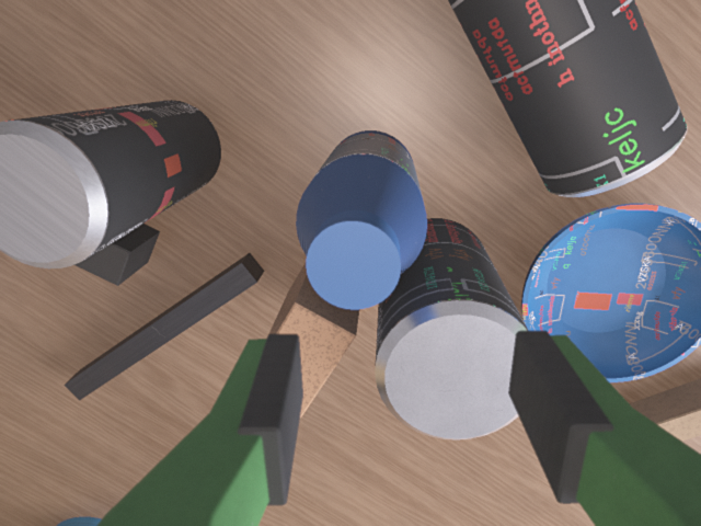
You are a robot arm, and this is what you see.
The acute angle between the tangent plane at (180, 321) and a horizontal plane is 0 degrees.
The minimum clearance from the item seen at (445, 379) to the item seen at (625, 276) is 0.6 inches.
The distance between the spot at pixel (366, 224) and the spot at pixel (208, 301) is 7.4 inches.
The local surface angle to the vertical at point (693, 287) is 41 degrees.
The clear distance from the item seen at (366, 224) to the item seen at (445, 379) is 0.4 inches.
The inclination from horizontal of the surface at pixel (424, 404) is 0 degrees.
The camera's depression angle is 68 degrees.
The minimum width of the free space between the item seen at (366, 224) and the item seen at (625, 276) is 3.0 inches.
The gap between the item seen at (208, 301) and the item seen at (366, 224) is 2.6 inches.
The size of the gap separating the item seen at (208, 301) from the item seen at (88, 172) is 1.9 inches.
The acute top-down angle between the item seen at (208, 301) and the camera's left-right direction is 35 degrees.
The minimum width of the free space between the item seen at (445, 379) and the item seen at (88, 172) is 4.3 inches.
